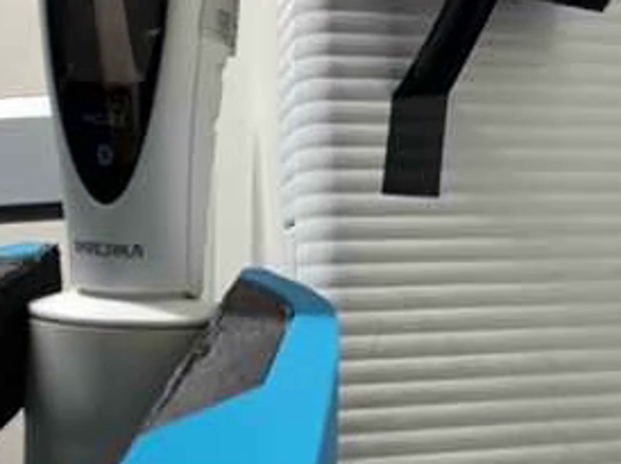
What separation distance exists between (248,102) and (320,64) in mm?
118

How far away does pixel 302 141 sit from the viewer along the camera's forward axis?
0.32 m

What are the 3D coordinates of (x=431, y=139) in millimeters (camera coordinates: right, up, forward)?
(39, 30, 317)

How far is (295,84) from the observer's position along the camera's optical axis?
0.33 metres

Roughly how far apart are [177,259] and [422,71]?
7.54 inches

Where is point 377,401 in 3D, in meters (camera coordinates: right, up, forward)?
(0.021, -0.053, 0.308)

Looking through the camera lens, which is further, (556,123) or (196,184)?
(556,123)

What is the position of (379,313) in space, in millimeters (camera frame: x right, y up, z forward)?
(22, -26, 311)

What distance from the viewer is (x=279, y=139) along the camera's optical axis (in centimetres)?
34.2

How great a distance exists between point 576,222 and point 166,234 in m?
0.22

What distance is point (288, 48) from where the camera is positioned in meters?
0.33

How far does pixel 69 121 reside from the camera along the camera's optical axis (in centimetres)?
12.8

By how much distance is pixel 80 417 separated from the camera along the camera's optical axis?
127 mm

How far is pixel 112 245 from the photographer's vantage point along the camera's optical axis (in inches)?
5.10

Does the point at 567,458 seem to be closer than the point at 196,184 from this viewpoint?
No

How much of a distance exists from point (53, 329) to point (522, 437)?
21.7 cm

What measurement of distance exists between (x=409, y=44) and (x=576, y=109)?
0.06m

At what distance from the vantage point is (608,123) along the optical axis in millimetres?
330

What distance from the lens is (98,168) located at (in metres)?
0.13
